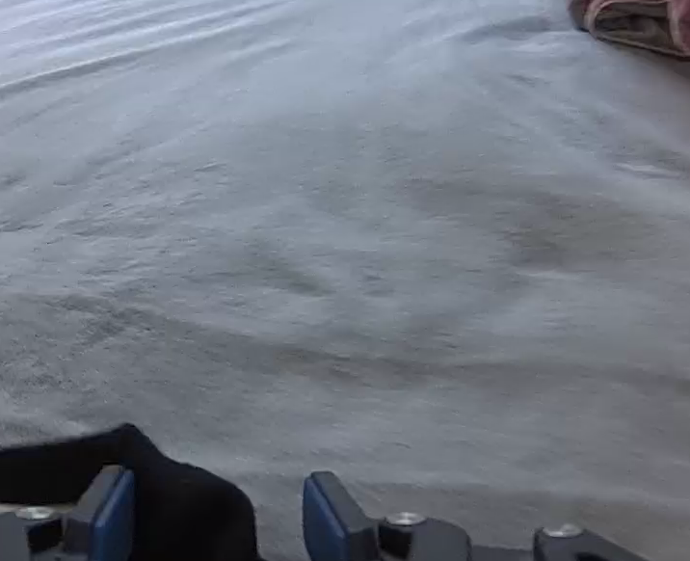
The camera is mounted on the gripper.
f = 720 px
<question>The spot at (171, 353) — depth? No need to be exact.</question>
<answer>9 inches</answer>
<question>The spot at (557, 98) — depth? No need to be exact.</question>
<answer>18 inches</answer>
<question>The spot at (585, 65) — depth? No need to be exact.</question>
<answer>20 inches</answer>
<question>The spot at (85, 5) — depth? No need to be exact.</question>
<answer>26 inches</answer>
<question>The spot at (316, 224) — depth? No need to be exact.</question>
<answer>12 inches</answer>
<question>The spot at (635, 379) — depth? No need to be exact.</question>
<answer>9 inches</answer>
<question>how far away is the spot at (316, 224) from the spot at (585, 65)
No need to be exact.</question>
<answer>13 inches</answer>
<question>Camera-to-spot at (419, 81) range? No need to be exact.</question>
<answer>18 inches</answer>
